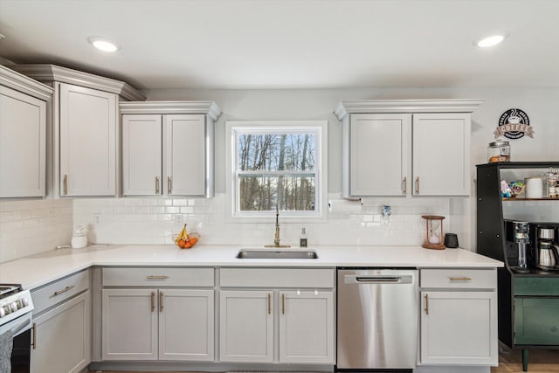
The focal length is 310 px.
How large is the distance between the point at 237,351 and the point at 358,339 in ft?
3.09

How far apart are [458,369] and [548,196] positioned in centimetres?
168

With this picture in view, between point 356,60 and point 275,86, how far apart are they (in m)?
0.86

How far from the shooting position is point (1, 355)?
4.83 feet

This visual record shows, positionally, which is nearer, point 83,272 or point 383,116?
point 83,272

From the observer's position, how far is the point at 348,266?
2350mm

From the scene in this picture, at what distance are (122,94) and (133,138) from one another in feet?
1.28

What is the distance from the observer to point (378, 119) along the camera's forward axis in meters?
2.70

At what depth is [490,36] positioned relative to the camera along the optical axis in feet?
6.42

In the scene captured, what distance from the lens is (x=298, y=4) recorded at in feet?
5.33

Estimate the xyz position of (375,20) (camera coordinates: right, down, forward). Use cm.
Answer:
(56, -97, 178)

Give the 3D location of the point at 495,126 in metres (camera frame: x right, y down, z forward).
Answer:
(2.11, -0.59, 2.98)

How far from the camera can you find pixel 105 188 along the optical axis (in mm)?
2576

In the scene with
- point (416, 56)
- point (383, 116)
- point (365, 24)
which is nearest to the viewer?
point (365, 24)

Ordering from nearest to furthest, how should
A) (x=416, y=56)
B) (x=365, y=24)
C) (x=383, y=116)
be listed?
(x=365, y=24)
(x=416, y=56)
(x=383, y=116)

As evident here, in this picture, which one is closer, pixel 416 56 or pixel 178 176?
pixel 416 56

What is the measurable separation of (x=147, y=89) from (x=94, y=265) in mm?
1713

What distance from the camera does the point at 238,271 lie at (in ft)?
7.78

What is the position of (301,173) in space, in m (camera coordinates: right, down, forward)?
(0.23, -0.13, 3.12)

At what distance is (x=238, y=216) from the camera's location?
10.0 ft

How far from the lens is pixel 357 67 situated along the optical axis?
248cm

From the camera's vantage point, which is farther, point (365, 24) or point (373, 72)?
point (373, 72)

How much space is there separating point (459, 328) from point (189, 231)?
2467mm
